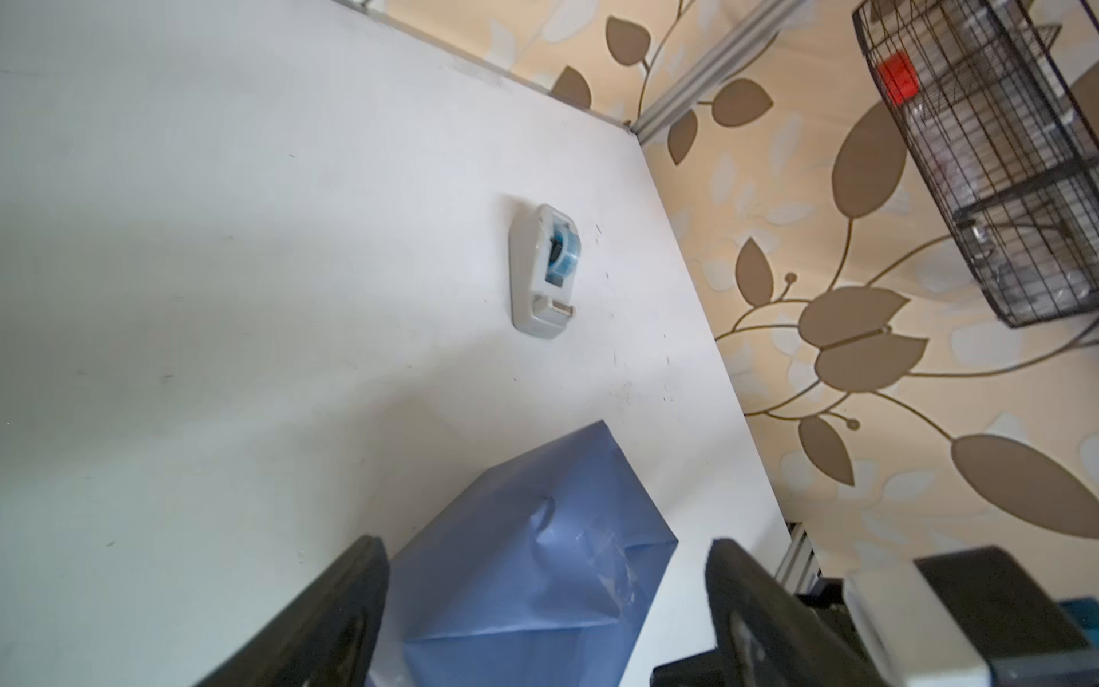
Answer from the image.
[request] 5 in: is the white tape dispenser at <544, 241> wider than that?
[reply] no
